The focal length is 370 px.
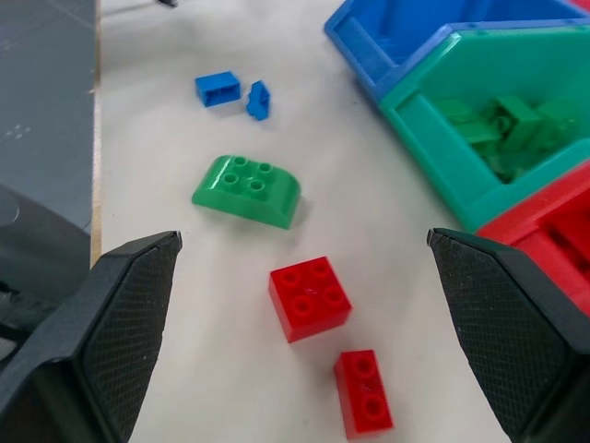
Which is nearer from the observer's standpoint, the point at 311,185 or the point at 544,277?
the point at 544,277

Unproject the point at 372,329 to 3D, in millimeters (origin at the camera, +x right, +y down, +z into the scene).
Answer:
(42, 56, 187)

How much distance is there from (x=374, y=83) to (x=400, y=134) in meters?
0.048

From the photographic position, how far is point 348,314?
17.8 cm

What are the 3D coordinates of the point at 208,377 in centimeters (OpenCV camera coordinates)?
(-3.8, 7.3, 16.7)

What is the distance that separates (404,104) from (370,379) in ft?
0.584

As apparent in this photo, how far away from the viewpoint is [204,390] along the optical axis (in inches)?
6.43

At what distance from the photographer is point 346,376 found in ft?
0.530

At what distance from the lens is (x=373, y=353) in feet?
0.549

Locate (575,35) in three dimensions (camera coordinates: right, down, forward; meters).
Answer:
(0.198, -0.129, 0.252)

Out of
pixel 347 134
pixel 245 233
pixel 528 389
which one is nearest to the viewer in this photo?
pixel 528 389

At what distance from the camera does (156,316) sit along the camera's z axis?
0.084 metres

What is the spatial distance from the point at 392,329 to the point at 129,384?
146mm

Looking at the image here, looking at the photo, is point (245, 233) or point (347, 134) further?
point (347, 134)

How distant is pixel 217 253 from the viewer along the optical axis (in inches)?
8.25

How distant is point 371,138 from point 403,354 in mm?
165

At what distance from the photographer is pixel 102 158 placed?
247mm

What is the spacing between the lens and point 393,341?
18.3cm

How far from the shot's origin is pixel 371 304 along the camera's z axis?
196mm

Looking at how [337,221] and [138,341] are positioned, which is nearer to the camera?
[138,341]

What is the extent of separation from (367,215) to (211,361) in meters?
0.127

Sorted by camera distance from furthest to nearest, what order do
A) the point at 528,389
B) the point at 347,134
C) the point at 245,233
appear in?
the point at 347,134, the point at 245,233, the point at 528,389

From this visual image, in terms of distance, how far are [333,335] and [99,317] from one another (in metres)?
0.141
